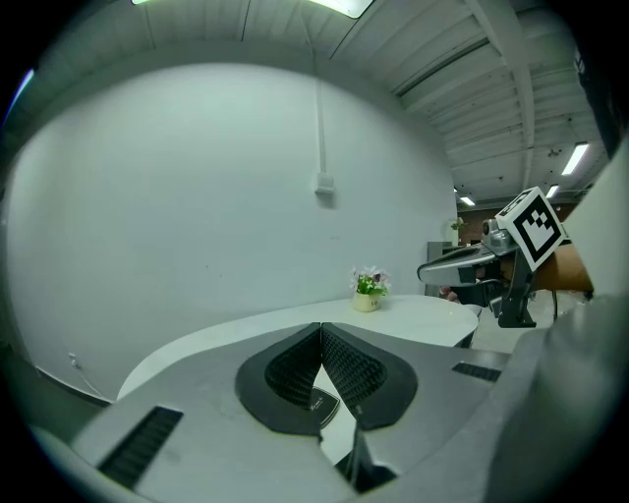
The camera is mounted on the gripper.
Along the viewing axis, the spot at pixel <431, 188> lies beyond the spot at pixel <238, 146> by 60.4 cm.
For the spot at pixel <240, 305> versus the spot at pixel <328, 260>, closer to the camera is the spot at pixel <240, 305>.
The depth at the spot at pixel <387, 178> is 88.0 cm.
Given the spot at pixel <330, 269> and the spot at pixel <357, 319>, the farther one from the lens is the spot at pixel <330, 269>.
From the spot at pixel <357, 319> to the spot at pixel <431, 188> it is 141.2 cm.
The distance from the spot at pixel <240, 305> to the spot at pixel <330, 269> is 44.8 cm.
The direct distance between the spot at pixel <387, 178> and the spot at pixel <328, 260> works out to 69.8 cm.
